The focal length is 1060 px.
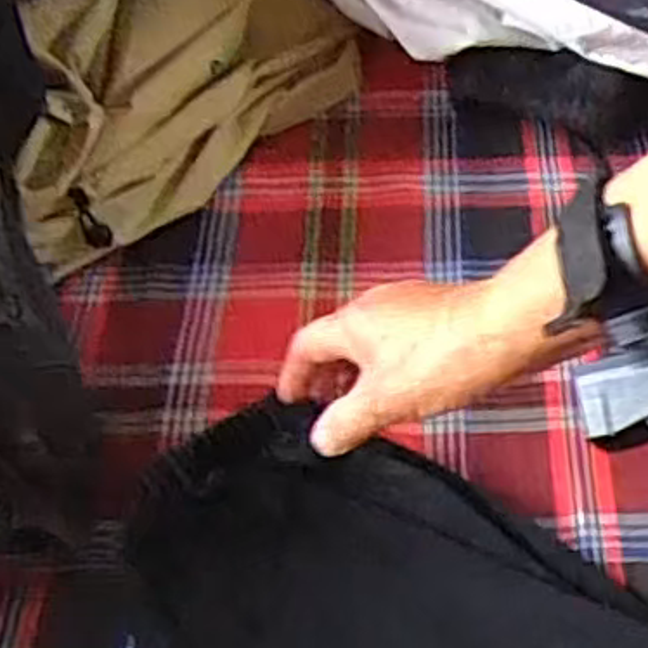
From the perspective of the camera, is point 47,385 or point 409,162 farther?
point 409,162

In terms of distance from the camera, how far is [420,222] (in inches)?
26.10

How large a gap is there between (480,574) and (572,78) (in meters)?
0.33

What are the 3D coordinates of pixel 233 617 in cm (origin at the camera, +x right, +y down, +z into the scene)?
(-4.0, 13.6, 51.2)

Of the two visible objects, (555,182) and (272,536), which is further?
(555,182)

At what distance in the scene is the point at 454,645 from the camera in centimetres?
50.6

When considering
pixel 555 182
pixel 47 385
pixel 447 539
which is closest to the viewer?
pixel 447 539

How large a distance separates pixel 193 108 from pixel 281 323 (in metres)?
0.16

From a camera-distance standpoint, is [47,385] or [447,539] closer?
[447,539]

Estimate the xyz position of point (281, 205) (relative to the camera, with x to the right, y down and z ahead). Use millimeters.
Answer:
(-26, -76, 682)

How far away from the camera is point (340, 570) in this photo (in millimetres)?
521

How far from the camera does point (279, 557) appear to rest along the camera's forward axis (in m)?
0.52

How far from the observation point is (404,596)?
51.7 centimetres

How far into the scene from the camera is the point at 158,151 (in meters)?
0.67

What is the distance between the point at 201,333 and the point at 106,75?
229 millimetres

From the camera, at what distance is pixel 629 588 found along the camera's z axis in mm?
511

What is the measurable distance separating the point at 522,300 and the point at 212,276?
0.958 feet

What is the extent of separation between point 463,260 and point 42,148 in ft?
0.82

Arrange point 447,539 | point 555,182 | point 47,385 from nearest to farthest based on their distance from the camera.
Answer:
point 447,539
point 47,385
point 555,182

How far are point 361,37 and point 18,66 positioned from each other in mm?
240

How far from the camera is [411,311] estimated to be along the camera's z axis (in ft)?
1.49

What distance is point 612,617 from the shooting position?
49.8 centimetres

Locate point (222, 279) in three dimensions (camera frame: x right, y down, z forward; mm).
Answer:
(-60, -27, 659)
